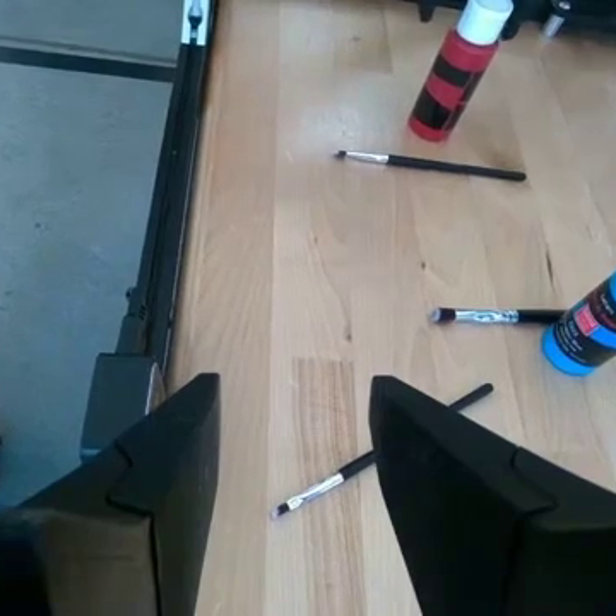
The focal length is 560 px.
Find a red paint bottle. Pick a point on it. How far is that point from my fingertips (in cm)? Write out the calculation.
Where the fingertips would meet: pixel (303, 399), depth ≈ 10.9 cm
Red paint bottle: pixel (469, 45), depth ≈ 34.6 cm
Ahead = object depth - fingertip depth = 34.6 - 10.9 = 23.7 cm
Right of the fingertips ≈ 12.8 cm
Down from the fingertips ≈ -18.1 cm
Straight-line distance = √(ahead² + right² + down²) = √(23.7² + 12.8² + (-18.1)²) = 32.5 cm
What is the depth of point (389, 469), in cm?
9.6
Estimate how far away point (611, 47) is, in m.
0.507
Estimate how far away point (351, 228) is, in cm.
36.0
